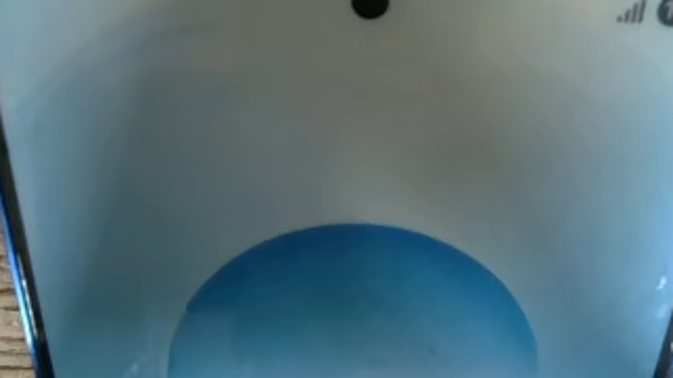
Along the camera's viewing axis, the point at column 103, row 95 is 64 millimeters out.
The point at column 504, row 253 has a depth from the camera of 69 millimeters.
The point at column 84, row 159 lies at a distance from the point at column 103, row 95 of about 7 millimeters.
The segment joining the point at column 429, row 226 and the point at column 362, row 115 has a length of 13 millimeters.
The point at column 86, row 147 is at a depth of 66 millimeters.
Along the camera's viewing axis, the point at column 429, row 226 is 68 millimeters out.
As the crow flies, the point at column 86, row 147 to the point at column 437, row 360 is 43 millimeters.
Measured from the camera, the point at column 437, row 360 is 74 millimeters away.
